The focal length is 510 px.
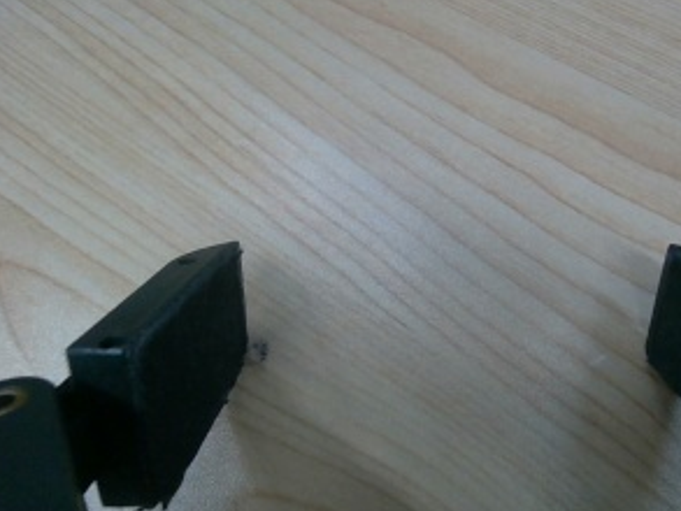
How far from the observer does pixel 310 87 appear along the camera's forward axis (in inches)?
5.36

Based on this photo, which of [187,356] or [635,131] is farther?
[635,131]

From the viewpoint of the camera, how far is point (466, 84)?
13.1 centimetres

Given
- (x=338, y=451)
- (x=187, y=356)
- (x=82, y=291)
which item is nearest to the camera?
(x=187, y=356)

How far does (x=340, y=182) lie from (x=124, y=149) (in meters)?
0.056

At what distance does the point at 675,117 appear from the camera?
120 mm

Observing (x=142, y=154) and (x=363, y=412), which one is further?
(x=142, y=154)

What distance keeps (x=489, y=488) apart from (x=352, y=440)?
1.03 inches

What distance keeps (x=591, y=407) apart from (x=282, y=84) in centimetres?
10.8

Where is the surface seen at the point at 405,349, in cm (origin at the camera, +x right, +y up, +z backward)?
(1.3, -1.9, -10.1)

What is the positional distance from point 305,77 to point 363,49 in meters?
0.019

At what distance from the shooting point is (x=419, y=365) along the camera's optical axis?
0.326 ft

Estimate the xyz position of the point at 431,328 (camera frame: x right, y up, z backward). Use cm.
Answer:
(1.9, -1.5, -10.2)

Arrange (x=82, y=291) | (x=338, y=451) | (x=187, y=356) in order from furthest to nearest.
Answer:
(x=82, y=291)
(x=338, y=451)
(x=187, y=356)

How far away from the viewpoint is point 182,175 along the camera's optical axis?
127 mm

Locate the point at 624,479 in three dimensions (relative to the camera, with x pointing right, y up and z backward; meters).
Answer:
(0.051, -0.040, -0.086)

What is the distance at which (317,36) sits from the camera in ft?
0.476

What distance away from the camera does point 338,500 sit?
90 mm

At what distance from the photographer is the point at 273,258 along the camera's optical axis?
0.114 meters

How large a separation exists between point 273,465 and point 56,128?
103mm

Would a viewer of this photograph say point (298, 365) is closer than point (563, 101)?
Yes

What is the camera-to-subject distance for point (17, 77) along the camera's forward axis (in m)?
0.148

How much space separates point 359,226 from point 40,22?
12.0 centimetres
